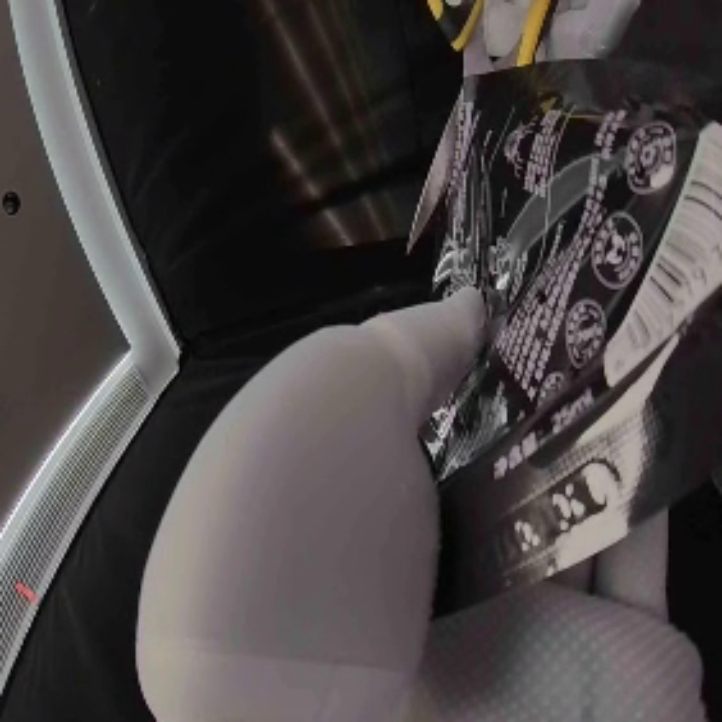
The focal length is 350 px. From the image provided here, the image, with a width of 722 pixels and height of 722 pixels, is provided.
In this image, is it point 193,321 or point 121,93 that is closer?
point 121,93

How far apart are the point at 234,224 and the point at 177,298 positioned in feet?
1.341

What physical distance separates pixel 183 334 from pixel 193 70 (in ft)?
2.955

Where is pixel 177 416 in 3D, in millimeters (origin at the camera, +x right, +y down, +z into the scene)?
(-724, 165, 1275)

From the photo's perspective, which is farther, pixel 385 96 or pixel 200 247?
pixel 200 247

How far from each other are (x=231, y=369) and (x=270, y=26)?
1.021 meters

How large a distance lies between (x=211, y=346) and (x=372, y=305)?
0.765m

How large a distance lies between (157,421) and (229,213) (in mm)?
712

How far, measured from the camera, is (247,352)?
4.651 feet

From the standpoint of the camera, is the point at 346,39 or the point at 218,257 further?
the point at 218,257

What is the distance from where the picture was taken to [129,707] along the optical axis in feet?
1.726

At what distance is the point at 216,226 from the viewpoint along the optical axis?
4.154 ft

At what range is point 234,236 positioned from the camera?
1286mm

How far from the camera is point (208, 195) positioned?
1.211m

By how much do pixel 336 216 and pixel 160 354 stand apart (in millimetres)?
919

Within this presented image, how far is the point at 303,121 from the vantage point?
105.7 centimetres

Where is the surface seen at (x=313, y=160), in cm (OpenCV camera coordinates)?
(-16.7, -54.5, 111.5)

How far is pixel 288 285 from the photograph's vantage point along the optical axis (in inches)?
54.04

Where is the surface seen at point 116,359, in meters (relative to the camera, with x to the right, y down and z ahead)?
(-0.991, -0.014, 1.233)

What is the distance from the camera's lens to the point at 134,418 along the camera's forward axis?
127.8cm

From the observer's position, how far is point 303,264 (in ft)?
4.338
